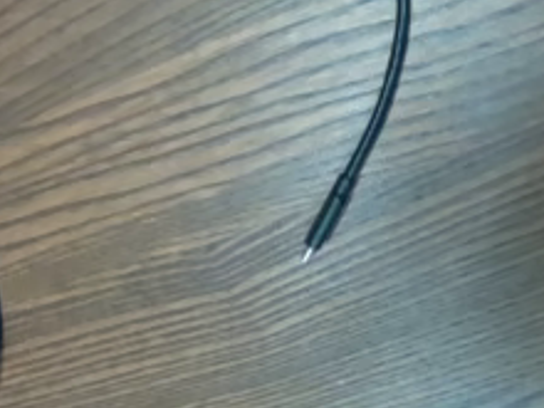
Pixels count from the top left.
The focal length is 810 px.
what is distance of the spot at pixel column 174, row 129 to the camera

31.6cm.

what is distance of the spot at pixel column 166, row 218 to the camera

32.4cm.

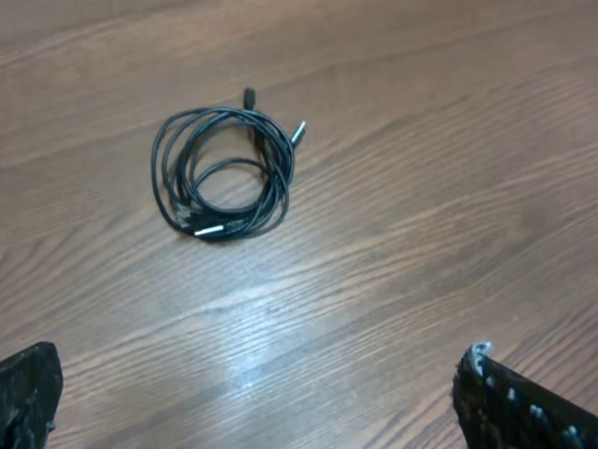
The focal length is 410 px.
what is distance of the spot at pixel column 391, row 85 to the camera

53.2cm.

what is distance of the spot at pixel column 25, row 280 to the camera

35.7cm.

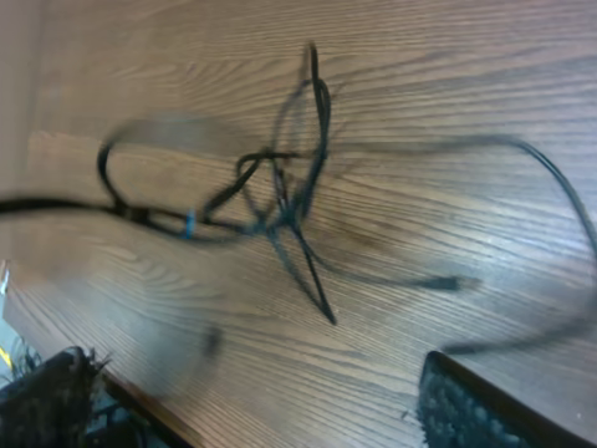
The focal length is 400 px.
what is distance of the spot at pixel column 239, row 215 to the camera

48.2cm.

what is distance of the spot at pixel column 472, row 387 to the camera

7.7cm.

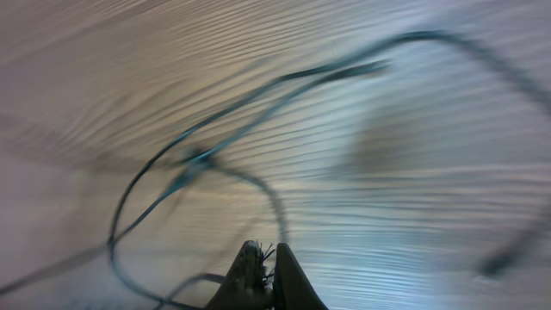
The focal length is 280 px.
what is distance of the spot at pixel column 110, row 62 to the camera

33.6cm.

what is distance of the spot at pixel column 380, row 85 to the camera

23.3cm.

